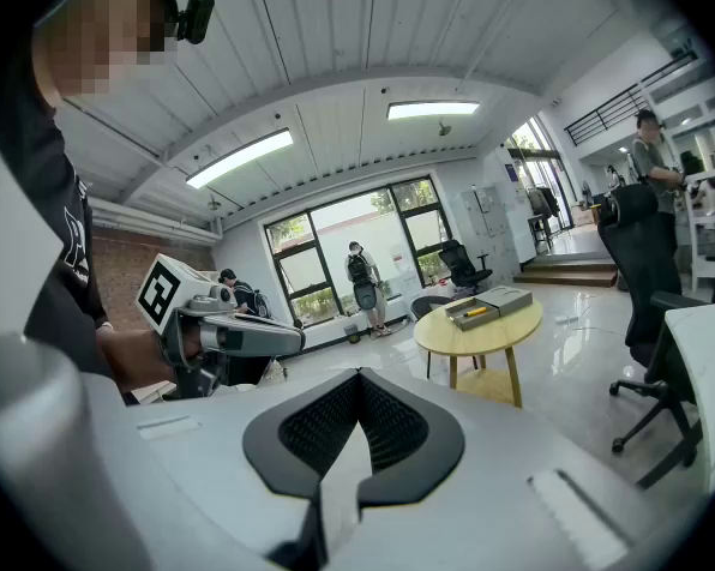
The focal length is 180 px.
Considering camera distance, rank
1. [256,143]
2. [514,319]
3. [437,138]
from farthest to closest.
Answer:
[437,138]
[256,143]
[514,319]

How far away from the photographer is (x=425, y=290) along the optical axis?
3.106m

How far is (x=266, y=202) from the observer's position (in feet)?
9.533

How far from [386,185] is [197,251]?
378.6 cm

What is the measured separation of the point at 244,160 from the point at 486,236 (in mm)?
3710

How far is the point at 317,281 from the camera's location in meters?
3.400

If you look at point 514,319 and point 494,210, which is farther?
point 494,210

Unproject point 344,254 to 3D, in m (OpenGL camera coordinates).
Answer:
(-0.238, 0.576, -3.368)

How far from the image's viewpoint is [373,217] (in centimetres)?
335.3

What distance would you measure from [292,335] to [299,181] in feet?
10.941

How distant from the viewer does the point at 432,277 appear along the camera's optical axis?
11.187 feet

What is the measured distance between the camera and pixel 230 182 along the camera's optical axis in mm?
2072

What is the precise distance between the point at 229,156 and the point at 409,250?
3.105 metres

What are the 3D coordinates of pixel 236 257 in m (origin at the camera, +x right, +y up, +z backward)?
(-2.261, 0.518, -3.030)

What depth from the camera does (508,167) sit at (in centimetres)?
306.2

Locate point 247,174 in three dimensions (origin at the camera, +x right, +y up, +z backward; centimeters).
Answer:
(-153.5, 153.2, -206.4)

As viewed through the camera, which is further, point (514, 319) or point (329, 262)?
point (329, 262)

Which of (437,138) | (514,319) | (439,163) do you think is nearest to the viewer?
(514,319)

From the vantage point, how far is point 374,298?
2.645m

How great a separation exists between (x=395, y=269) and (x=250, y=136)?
301.6 centimetres

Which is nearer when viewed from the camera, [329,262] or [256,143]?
[256,143]

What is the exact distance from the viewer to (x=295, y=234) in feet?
10.938
